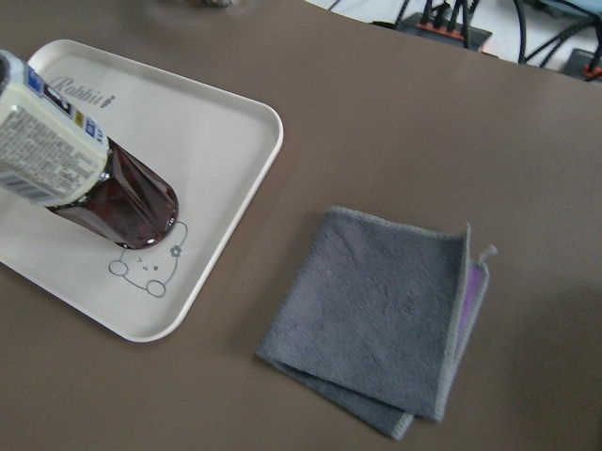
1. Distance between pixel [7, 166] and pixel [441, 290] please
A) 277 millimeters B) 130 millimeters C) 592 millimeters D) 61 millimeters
A
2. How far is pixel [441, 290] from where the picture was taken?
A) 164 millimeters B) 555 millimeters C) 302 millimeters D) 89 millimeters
C
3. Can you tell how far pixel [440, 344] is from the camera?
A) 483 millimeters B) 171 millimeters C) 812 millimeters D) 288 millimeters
D
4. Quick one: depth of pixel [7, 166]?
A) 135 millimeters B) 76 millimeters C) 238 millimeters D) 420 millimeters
C
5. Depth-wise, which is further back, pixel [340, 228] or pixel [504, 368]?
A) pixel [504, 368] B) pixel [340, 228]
B
